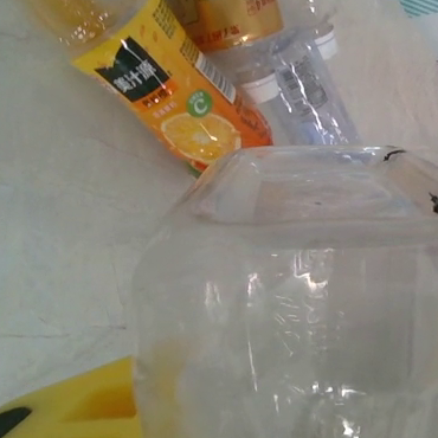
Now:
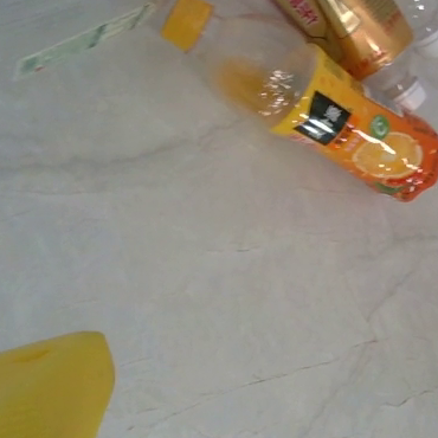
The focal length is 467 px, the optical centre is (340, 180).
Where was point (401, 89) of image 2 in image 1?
[254, 77]
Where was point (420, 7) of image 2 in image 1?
[312, 9]
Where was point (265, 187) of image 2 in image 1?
[47, 122]
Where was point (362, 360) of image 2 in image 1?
[100, 345]
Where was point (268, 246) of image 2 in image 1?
[22, 188]
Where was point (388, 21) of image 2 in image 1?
[256, 2]
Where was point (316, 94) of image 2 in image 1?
[129, 40]
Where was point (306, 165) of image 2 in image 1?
[112, 116]
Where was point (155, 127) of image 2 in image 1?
out of view
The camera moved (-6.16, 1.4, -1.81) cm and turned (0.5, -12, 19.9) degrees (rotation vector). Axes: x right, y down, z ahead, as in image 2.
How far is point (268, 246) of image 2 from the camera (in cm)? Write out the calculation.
In image 1: (22, 188)
Lens distortion: small
Corrected for the turn = (22, 188) rotated by (-0.5, 12, -19.9) degrees = (166, 272)
Shift in x = 166 − 268 = -102 px
Pixels from centre = 166 − 340 = -174 px
Depth = (focal length × move right − pixels from centre × move ahead) ÷ shift = (467 × (-6.16) − (-174) × (-1.81)) ÷ (-102) = (-2876.72 − 314.94) ÷ (-102) = -3191.66 ÷ (-102) = 31.3 cm
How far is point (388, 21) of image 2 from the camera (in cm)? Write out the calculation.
In image 1: (256, 2)
Lens distortion: small
Corrected for the turn = (256, 2) rotated by (-0.5, 12, -19.9) degrees = (300, 33)
Shift in x = 300 − 388 = -88 px
Pixels from centre = 300 − 340 = -40 px
Depth = (focal length × move right − pixels from centre × move ahead) ÷ shift = (467 × (-6.16) − (-40) × (-1.81)) ÷ (-88) = (-2876.72 − 72.4) ÷ (-88) = -2949.12 ÷ (-88) = 33.5 cm
